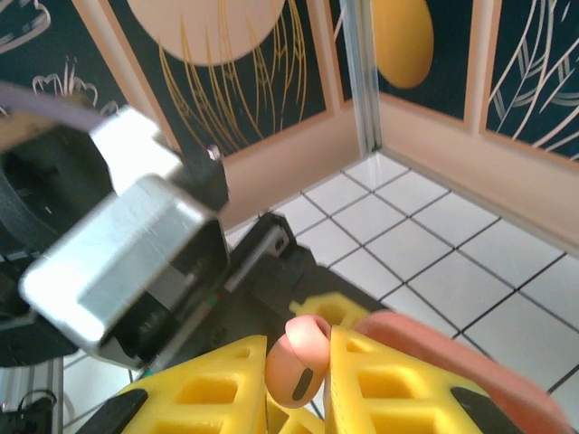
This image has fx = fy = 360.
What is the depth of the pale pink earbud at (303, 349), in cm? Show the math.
Real span: about 2.2 cm
Opposite edges: (278, 402), (320, 317)
Apparent span = sqrt((320 - 278)^2 + (402 - 317)^2) = 95 px
Depth = focal length * real span / apparent span = 360 * 2.2 / 95 = 8.3 cm
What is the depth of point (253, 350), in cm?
7.9
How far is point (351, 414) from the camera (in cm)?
5.6
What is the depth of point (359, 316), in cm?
12.5
